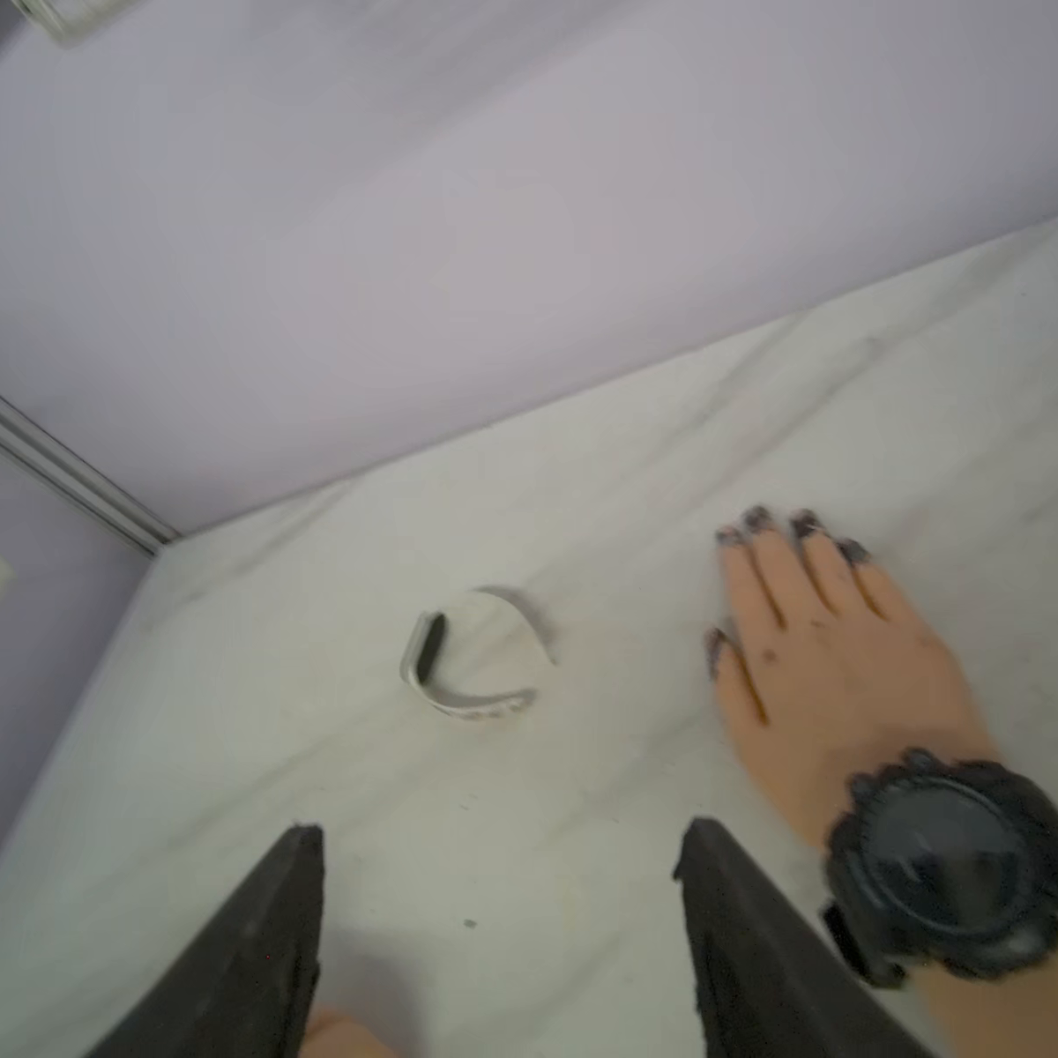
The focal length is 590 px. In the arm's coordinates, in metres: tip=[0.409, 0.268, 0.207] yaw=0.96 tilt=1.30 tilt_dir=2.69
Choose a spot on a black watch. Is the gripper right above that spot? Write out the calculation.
Black watch: pixel (961, 868)
Where the gripper would land: (761, 1031)
Gap right in the picture ≈ 0.073 m
Gap up in the picture ≈ 0.023 m
Picture right, in the arm's axes = (cos(yaw), sin(yaw)) = (cos(0.96), sin(0.96)) = (0.574, 0.819)
Picture up, in the arm's axes = (-sin(yaw), cos(yaw)) = (-0.819, 0.574)
Move = gap right * picture right + gap up * picture up = 0.073 * (0.574, 0.819) + 0.023 * (-0.819, 0.574) = (0.023, 0.073) m
Goal = tip + move = (0.409, 0.268) + (0.023, 0.073) = (0.432, 0.341) m
Distance to move = sqrt(0.023^2 + 0.073^2) = 0.077 m
Lined up (within 0.02 m)? 0.077 >= 0.02, so no
